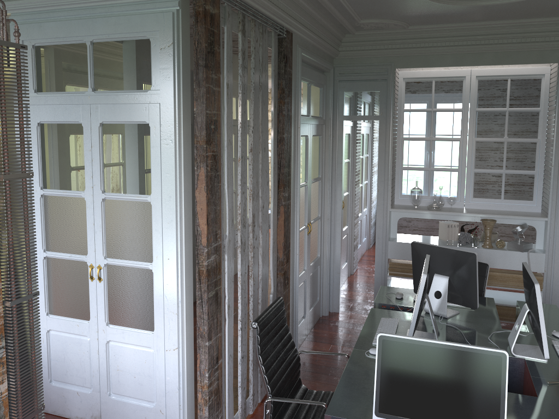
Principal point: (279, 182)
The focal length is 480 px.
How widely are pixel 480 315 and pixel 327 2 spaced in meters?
2.55

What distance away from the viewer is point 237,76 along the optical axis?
6.35 m

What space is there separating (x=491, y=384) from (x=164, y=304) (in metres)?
1.95

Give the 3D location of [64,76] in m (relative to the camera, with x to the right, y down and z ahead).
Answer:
(-1.39, -0.68, 3.13)

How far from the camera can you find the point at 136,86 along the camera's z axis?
2.96 metres

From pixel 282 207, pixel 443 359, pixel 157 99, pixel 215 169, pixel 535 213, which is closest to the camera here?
pixel 443 359

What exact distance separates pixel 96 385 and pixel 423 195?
3.71 meters

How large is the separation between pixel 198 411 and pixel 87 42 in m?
2.31

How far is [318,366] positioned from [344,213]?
255cm

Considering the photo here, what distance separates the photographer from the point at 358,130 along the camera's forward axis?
6686 millimetres

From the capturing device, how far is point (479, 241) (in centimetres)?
514

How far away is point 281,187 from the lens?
3766 millimetres

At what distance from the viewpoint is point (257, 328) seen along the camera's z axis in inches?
99.9

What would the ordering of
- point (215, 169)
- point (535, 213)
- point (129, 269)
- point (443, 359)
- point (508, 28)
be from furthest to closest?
point (535, 213), point (508, 28), point (129, 269), point (215, 169), point (443, 359)

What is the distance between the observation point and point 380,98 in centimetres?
502

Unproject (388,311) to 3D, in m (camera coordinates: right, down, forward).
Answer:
(0.78, 0.93, 3.48)

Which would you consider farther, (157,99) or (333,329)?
(333,329)

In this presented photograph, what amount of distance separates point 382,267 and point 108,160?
3.20m

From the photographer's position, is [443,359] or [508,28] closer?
[443,359]

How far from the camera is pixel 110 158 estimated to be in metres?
3.07

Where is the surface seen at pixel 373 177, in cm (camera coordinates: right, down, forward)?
(161, -9, 827)

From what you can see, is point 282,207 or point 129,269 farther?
point 282,207

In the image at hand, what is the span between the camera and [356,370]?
2.62 meters
